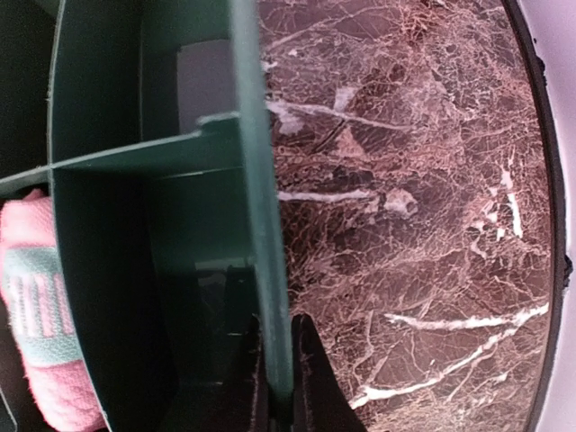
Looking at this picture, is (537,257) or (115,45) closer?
(115,45)

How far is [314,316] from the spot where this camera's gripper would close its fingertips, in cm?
6.5

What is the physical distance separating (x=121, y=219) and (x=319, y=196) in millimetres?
86

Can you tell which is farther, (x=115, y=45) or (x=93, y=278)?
(x=115, y=45)

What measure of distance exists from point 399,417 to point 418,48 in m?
0.205

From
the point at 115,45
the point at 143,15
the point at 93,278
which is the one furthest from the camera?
the point at 143,15

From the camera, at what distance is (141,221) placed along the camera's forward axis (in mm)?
128

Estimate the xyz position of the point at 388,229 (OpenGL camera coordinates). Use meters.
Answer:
(0.051, -0.006, -0.139)

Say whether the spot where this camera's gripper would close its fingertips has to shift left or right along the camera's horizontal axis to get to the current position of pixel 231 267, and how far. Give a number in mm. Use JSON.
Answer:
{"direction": "left", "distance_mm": 23}

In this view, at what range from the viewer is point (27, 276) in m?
0.083

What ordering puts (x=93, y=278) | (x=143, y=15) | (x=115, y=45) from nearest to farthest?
(x=93, y=278) < (x=115, y=45) < (x=143, y=15)

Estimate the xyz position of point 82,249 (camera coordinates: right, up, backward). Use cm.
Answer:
(-6.2, -1.0, -8.3)

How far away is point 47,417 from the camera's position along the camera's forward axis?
3.16 inches

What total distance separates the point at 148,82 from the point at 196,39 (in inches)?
1.28

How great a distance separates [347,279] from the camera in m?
0.140

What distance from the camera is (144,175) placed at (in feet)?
0.384

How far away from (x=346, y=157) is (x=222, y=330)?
3.93 inches

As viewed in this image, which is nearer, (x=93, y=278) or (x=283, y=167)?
(x=93, y=278)

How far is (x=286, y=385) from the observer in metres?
0.060

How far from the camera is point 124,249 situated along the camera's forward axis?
11.1cm

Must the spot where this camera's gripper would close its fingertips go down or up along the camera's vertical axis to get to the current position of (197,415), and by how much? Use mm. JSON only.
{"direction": "down", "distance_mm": 62}

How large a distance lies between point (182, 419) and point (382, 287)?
114mm

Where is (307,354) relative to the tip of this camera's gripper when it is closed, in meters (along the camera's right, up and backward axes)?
(0.005, 0.002, 0.022)

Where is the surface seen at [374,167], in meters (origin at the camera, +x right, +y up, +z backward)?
(0.045, 0.023, -0.138)

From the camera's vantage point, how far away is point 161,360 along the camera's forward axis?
127mm

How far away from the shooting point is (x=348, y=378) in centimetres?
14.2

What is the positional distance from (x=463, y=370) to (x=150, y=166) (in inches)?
7.47
